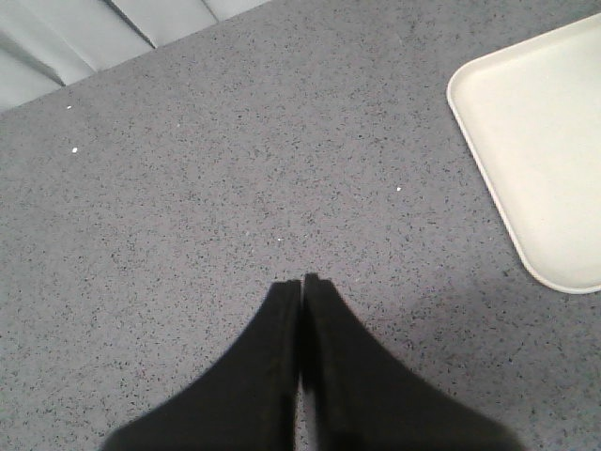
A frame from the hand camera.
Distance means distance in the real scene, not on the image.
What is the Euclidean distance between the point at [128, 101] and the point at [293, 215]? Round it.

They're about 29 cm apart.

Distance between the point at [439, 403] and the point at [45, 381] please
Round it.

Roughly 47 cm in a straight line.

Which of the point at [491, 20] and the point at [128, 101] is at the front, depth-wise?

the point at [491, 20]

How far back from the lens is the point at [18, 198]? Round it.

Somewhere near 56 cm.

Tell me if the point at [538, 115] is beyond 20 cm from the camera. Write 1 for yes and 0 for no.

1

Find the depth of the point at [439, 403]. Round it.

Around 7 cm.

